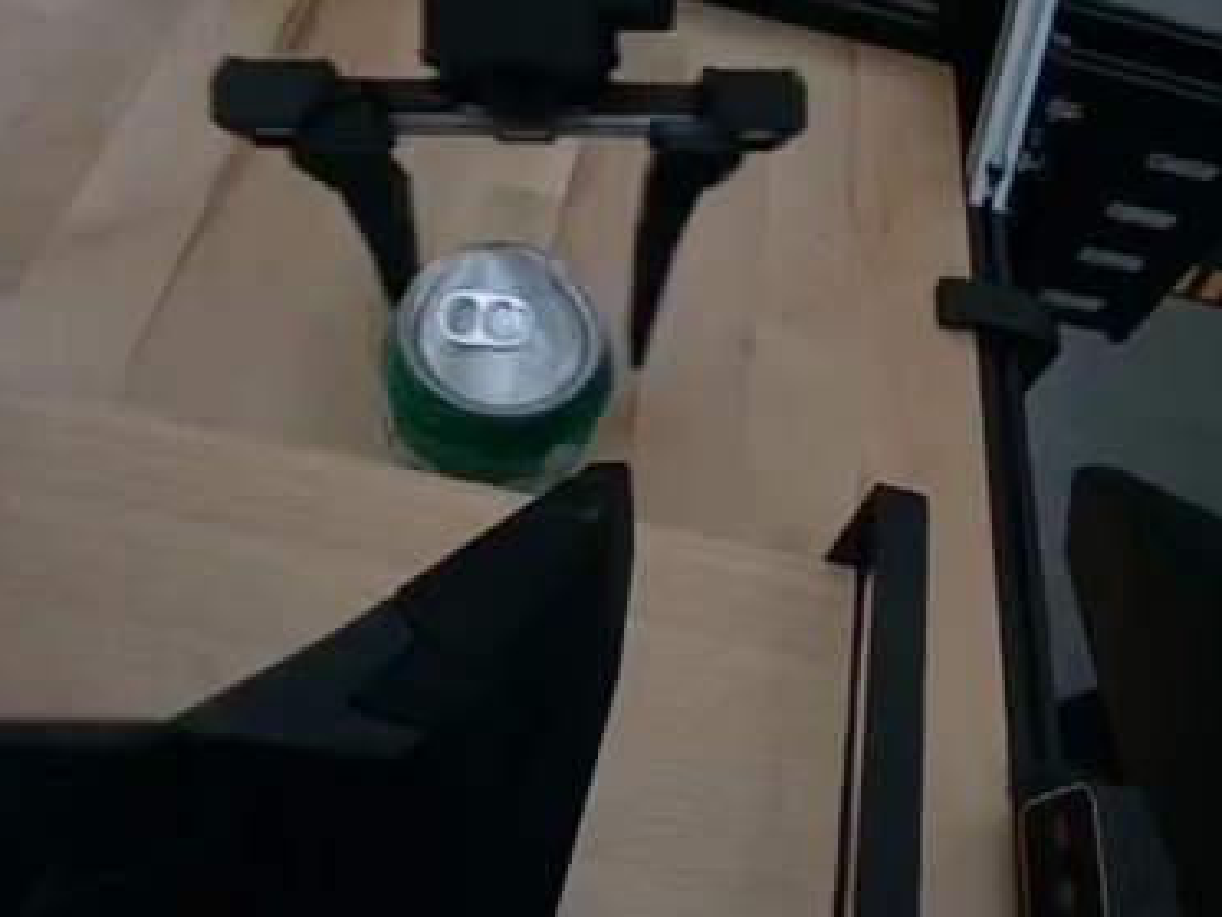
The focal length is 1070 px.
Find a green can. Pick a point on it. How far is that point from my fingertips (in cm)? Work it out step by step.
Where the fingertips would meet: at (861, 520), depth ≈ 11.0 cm
Green can: at (497, 353), depth ≈ 28.0 cm
Forward = object depth − fingertip depth = 28.0 − 11.0 = 17.0 cm
Right of the fingertips ≈ -8.0 cm
Down from the fingertips ≈ -1.4 cm
Distance = √(forward² + right² + down²) = √(17.0² + (-8.0)² + (-1.4)²) = 18.8 cm
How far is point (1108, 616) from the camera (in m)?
0.096
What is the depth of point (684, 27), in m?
0.565
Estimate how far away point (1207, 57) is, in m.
0.626
